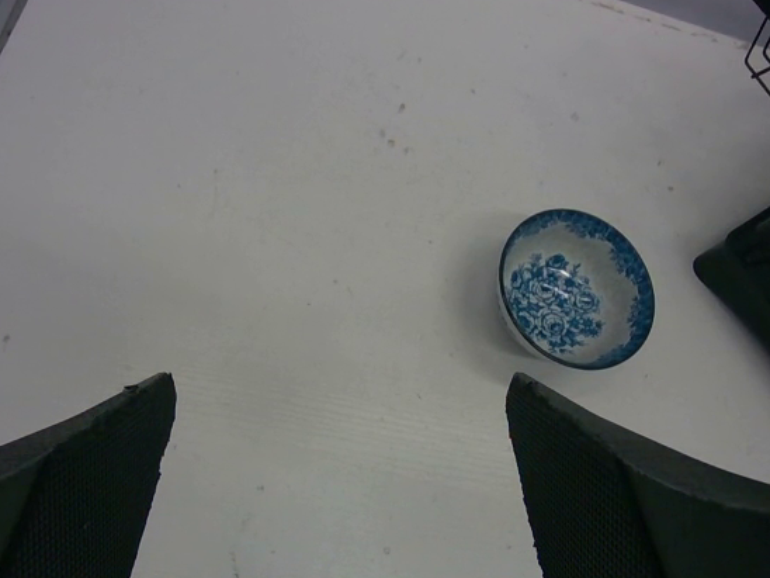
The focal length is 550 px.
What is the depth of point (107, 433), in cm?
10.3
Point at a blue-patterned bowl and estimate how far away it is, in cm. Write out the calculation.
Position in the image: (575, 284)
Edge pixels: (576, 211), (576, 367)
Apparent span = 367 - 211 = 156 px
Actual span ≈ 11.4 cm
Distance = focal length · actual span / apparent span = 550 · 11.4 / 156 = 40.2 cm
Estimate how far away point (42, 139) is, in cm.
39.2
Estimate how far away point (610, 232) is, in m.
0.398
